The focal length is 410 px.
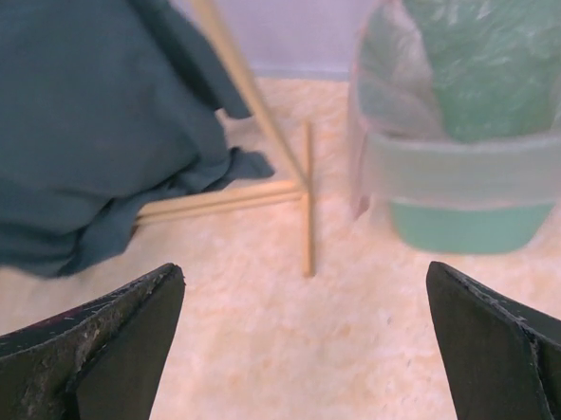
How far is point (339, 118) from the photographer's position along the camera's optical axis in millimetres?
697

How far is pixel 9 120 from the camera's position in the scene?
478mm

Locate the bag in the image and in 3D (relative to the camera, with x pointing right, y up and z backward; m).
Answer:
(481, 165), at (0.165, 0.037, -0.323)

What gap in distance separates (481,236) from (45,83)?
52.3 cm

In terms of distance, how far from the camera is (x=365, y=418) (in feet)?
1.55

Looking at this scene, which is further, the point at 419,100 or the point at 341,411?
the point at 341,411

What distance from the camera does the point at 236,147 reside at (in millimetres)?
705

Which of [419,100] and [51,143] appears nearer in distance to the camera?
[419,100]

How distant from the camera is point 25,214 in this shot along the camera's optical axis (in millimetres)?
566

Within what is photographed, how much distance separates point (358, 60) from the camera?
14.78 inches

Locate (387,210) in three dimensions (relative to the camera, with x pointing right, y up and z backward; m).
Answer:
(0.157, -0.001, -0.587)

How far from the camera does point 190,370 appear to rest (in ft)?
1.88

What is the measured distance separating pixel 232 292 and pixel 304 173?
203 millimetres

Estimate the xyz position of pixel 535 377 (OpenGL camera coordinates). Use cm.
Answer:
(4.9, -3.2, -7.4)

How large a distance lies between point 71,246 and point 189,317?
0.24m

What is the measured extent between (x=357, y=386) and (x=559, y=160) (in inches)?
13.38

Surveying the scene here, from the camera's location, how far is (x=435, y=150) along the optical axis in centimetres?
32.1
